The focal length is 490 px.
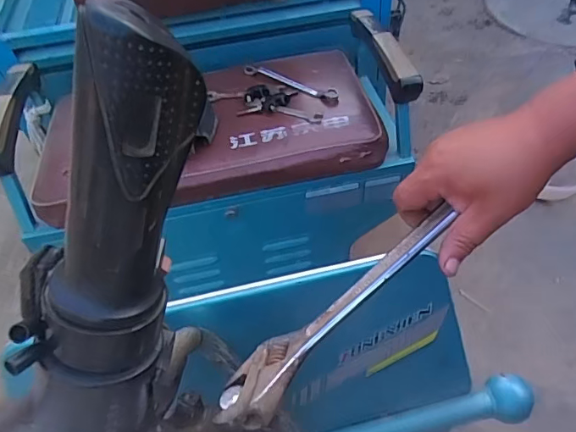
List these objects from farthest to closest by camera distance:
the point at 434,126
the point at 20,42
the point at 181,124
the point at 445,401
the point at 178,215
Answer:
the point at 434,126, the point at 20,42, the point at 178,215, the point at 445,401, the point at 181,124

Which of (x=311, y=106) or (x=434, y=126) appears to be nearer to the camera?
(x=311, y=106)

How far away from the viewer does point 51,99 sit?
38.89 inches

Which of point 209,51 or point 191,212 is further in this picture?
point 209,51

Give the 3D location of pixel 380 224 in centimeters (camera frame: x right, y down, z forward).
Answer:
(18.6, 1.6, 96.1)

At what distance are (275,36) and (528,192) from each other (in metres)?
0.778

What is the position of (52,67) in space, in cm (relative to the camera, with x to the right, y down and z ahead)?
(-47.0, -29.7, 98.2)

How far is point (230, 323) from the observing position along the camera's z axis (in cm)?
49.8

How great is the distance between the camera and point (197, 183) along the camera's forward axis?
0.797 m

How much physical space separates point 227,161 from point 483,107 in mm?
1355

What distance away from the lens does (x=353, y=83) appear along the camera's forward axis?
3.077 ft

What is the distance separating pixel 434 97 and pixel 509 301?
88.8cm

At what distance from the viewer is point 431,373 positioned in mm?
566

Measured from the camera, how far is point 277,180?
0.826 metres

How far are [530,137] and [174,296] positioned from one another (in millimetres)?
803

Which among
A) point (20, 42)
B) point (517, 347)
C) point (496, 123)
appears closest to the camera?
point (496, 123)

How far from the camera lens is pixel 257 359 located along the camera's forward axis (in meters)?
0.401

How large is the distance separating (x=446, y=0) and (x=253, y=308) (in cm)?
209.7

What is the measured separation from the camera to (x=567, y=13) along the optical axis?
2.010m

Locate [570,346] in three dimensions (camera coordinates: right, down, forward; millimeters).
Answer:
(695, 321, 1173)

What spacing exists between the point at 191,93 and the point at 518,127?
271 mm

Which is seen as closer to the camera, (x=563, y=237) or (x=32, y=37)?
(x=32, y=37)

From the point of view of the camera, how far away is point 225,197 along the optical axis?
2.733 ft
